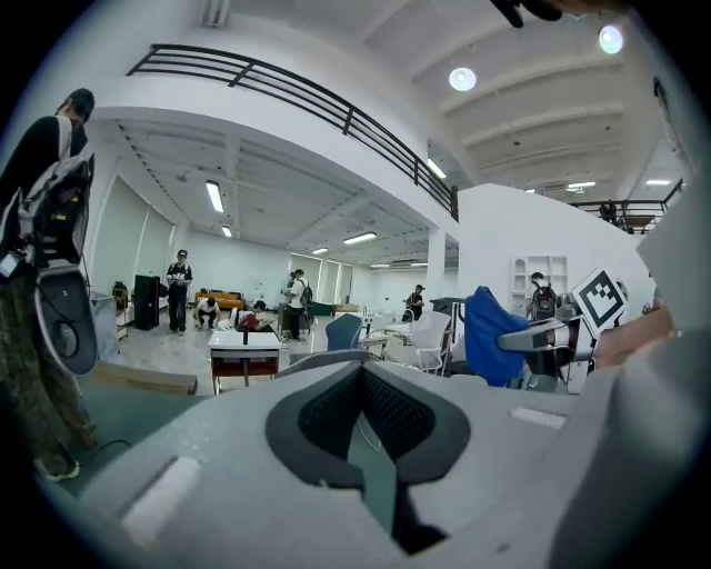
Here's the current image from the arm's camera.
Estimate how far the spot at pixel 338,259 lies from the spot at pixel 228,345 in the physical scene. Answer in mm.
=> 5333
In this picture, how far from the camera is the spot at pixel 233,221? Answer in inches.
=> 163.7
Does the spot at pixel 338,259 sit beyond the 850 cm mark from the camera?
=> no
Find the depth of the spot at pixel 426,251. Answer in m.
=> 5.413
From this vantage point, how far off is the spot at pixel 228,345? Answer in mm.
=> 1134
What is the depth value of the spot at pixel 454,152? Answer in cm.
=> 359.8
